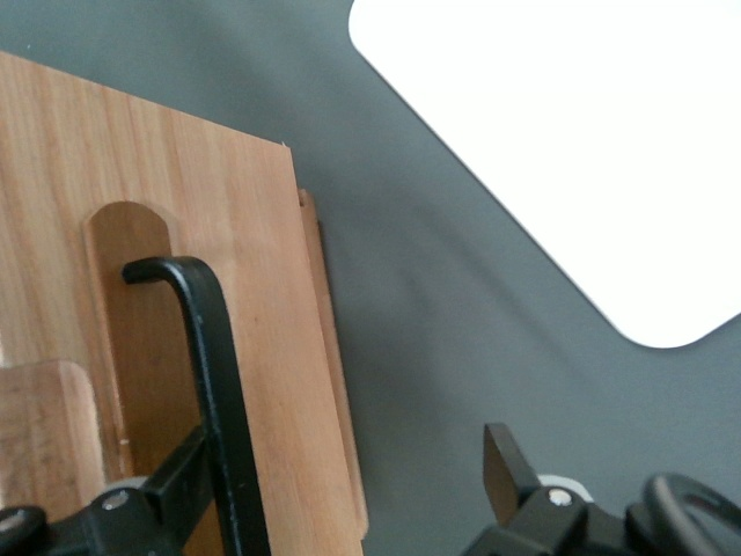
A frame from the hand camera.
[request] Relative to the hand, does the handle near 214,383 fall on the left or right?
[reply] left
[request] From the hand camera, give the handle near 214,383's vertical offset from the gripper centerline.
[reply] 2.8 cm up
